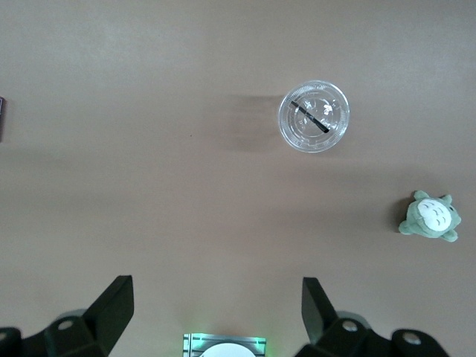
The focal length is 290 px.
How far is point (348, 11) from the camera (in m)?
0.486
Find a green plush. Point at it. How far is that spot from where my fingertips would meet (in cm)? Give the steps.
Where the fingertips would meet: pixel (220, 284), depth ~ 16.4 cm
Green plush: pixel (432, 217), depth ~ 52.7 cm
Forward = object depth - fingertip depth = 52.7 - 16.4 = 36.3 cm
Right of the fingertips ~ 36.7 cm
Down from the fingertips ~ 1.0 cm
Distance = sqrt(forward**2 + right**2 + down**2) = sqrt(36.3**2 + 36.7**2 + 1.0**2) = 51.6 cm
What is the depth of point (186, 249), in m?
0.612
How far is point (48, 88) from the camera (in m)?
0.515
